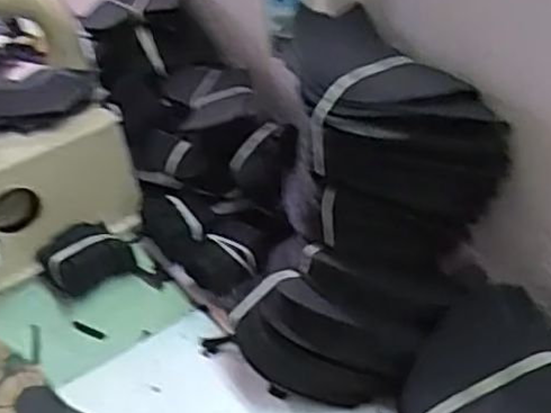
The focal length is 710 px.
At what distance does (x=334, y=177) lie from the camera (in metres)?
0.576

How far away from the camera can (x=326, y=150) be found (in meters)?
0.563

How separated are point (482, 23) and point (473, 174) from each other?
0.116m

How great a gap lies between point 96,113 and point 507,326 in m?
0.525

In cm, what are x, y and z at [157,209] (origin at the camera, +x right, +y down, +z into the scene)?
(-13.5, 0.5, 83.5)

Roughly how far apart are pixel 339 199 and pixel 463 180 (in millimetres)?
103

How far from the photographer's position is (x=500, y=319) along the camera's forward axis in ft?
1.871

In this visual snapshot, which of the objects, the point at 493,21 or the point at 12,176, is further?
the point at 12,176

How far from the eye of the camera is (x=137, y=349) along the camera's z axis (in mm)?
741

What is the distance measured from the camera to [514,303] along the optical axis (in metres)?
0.587

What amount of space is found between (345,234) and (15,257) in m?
0.419

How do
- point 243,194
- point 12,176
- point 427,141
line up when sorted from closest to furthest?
point 427,141
point 12,176
point 243,194

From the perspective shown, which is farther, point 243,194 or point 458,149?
point 243,194

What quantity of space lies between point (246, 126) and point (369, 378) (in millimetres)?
331

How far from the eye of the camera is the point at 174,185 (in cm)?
87.8

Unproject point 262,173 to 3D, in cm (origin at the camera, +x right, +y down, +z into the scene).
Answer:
(-1.3, -3.5, 78.1)

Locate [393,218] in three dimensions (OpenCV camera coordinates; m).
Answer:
(0.101, 0.011, 0.604)

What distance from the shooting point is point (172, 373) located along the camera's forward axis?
0.715 m

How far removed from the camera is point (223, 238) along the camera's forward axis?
77.4 centimetres

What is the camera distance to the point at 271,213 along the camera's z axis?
34.19 inches

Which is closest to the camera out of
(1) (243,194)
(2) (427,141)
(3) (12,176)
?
(2) (427,141)

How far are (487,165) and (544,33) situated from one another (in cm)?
10.7

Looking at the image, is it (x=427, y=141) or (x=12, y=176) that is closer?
(x=427, y=141)
